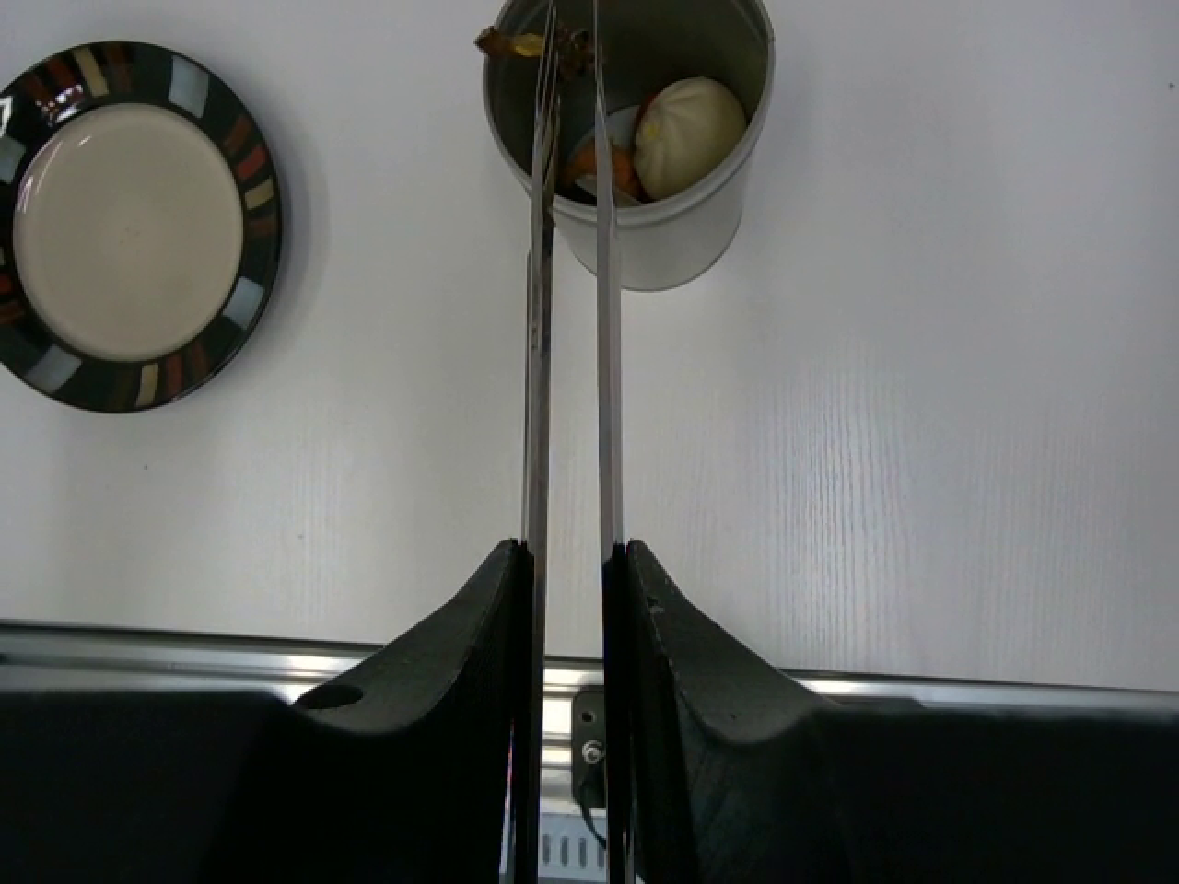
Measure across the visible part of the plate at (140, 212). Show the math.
Actual size ~ 21.8 cm
Edge pixels: (140, 43), (140, 409)
Apparent size = 409 - 43 = 366 px
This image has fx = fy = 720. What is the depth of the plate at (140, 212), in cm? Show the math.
Depth = focal length * actual size / apparent size = 720 * 21.8 / 366 = 42.9 cm
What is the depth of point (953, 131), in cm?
38.7
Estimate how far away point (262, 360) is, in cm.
44.8
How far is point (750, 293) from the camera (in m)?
0.406
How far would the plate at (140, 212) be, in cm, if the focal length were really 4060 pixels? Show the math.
Depth = focal length * actual size / apparent size = 4060 * 21.8 / 366 = 241.8 cm
